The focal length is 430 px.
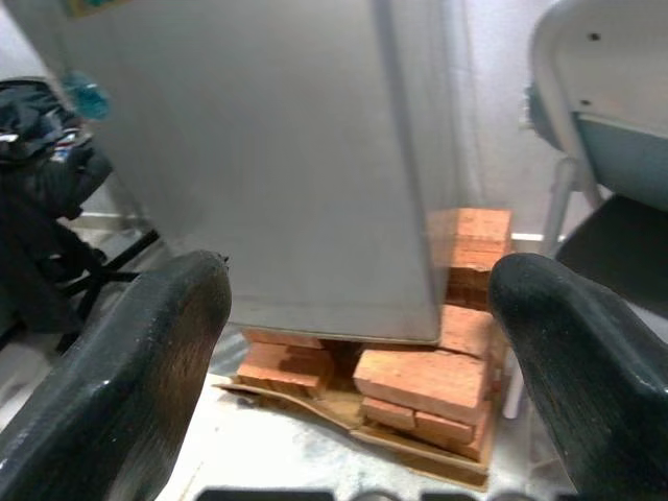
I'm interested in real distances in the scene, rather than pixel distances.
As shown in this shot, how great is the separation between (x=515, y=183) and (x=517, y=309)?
926 millimetres

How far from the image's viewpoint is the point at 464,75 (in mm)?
830

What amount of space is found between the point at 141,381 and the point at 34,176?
1.179 meters

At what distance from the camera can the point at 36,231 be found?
0.962m

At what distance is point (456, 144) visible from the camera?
33.59 inches

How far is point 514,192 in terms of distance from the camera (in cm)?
94.7

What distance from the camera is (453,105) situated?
31.56 inches

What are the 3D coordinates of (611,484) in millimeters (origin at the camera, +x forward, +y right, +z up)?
(66, 43, -37)

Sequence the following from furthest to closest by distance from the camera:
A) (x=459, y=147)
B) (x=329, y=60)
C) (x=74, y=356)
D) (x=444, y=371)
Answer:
(x=459, y=147) > (x=444, y=371) > (x=329, y=60) > (x=74, y=356)

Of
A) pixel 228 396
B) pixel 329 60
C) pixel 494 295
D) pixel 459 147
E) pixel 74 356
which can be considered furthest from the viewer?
pixel 228 396

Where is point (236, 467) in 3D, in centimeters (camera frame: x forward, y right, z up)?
(88.4, -20.8, -45.7)

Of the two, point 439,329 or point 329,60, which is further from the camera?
point 439,329

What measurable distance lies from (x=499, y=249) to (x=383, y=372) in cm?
34.9

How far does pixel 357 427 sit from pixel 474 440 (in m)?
0.225

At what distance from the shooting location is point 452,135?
79.2cm

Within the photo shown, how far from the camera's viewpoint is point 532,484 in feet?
2.365

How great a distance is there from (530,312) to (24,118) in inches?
55.34

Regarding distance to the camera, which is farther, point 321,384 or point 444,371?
point 321,384

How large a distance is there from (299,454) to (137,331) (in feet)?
2.954

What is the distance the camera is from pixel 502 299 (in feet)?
0.319

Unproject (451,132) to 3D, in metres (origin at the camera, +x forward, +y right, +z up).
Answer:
(0.791, 0.216, 0.220)

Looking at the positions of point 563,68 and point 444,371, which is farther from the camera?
point 444,371

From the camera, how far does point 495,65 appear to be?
798mm
